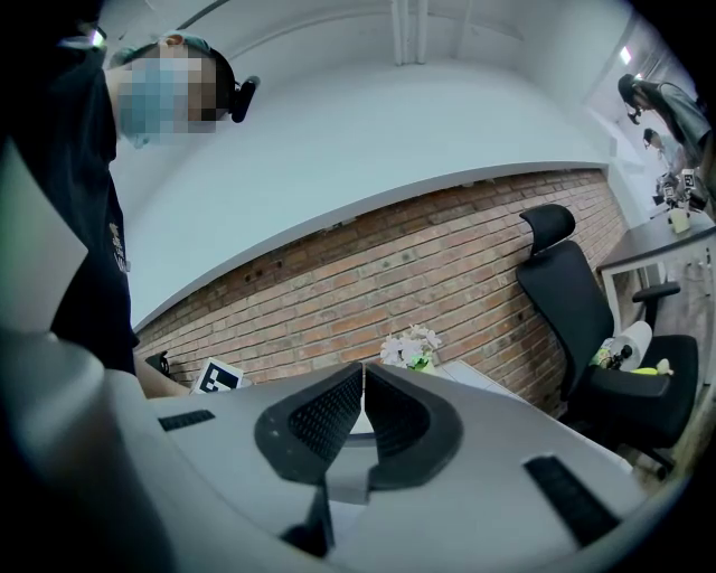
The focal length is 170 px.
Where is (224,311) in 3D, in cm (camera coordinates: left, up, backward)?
(71.9, -15.3, -75.0)

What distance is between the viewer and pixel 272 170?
0.634 meters

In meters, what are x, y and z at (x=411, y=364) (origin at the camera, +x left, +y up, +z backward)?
(-0.146, -0.234, -0.447)

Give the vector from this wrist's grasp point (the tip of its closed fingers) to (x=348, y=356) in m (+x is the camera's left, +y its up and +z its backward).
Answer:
(0.038, -0.235, -0.523)

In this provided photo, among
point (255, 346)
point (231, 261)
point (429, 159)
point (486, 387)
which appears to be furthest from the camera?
point (255, 346)

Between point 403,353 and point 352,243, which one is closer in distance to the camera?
point 403,353

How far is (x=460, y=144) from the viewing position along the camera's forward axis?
559 mm

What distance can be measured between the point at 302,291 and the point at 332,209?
0.356m

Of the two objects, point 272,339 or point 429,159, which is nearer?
point 429,159

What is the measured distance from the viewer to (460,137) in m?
0.564

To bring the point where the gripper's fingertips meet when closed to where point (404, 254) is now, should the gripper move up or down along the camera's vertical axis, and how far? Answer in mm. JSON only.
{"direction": "up", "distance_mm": 167}

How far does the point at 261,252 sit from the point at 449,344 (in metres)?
0.861

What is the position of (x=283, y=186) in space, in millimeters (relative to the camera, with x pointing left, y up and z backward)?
(319, 404, -616)

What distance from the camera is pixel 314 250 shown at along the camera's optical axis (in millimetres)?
720

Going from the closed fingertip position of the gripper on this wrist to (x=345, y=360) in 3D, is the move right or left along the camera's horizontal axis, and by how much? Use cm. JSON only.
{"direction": "left", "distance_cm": 5.2}

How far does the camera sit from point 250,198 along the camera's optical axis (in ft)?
2.071

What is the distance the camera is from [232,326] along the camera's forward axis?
28.71 inches

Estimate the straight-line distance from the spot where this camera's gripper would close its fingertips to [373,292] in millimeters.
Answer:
553

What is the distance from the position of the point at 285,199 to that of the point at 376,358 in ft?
2.365

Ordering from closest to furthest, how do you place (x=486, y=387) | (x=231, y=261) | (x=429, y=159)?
(x=486, y=387) → (x=429, y=159) → (x=231, y=261)

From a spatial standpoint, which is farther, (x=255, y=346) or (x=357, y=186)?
(x=255, y=346)

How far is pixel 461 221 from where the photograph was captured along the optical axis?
2.129 ft

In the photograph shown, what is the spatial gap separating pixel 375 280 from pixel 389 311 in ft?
0.441

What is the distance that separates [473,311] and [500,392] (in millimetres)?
354

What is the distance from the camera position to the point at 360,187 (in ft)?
1.894

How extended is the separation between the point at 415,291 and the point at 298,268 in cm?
50.5

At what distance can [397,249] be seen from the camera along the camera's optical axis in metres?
0.669
